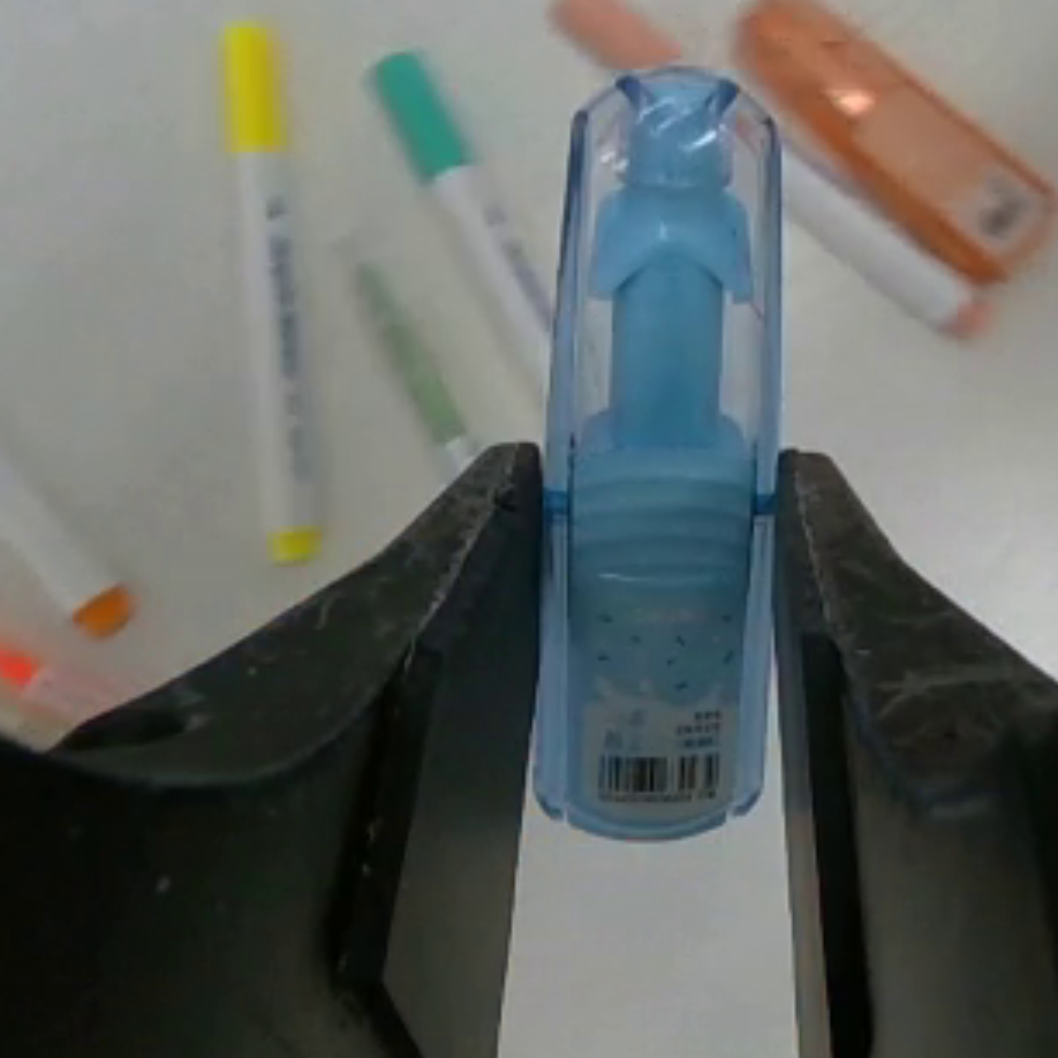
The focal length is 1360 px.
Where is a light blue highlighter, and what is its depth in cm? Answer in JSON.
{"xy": [658, 475], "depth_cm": 13.9}
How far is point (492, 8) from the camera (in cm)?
32.1
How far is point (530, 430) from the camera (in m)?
0.31
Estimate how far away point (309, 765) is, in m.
0.07
